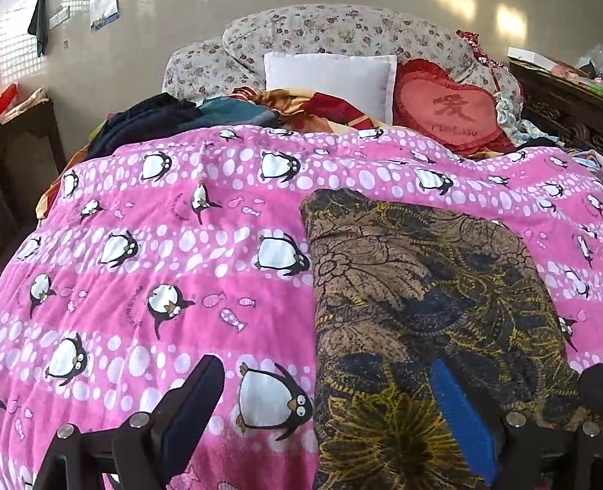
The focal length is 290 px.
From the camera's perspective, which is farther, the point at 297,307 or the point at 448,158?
the point at 448,158

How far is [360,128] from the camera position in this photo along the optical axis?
0.673 m

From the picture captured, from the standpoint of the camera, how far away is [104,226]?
0.295 m

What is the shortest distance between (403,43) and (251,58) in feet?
1.626

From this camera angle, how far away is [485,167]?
0.534 meters

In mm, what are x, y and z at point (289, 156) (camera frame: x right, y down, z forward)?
(-15, -109, 348)

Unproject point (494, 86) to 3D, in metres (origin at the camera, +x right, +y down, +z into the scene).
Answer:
(0.672, -0.604, 0.775)

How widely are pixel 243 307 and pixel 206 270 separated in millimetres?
54

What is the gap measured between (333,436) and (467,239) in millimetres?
221

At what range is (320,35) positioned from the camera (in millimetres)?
768

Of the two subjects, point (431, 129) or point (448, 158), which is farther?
point (431, 129)

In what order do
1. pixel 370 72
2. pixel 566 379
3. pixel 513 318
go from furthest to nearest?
pixel 370 72 → pixel 513 318 → pixel 566 379

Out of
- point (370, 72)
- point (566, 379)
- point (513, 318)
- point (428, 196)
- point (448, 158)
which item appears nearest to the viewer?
point (566, 379)

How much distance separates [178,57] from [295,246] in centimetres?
96.2

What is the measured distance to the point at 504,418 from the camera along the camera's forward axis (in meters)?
0.057

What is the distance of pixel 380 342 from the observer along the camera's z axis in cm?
15.5

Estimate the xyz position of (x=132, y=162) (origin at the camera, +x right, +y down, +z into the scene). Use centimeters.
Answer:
(-24.1, -12.3, 35.6)

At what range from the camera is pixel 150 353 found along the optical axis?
181 mm

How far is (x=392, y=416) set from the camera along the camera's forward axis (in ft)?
0.422

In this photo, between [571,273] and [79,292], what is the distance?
1.864 feet

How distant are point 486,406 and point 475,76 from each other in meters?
1.126

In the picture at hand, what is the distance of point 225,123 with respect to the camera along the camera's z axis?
1.939 ft
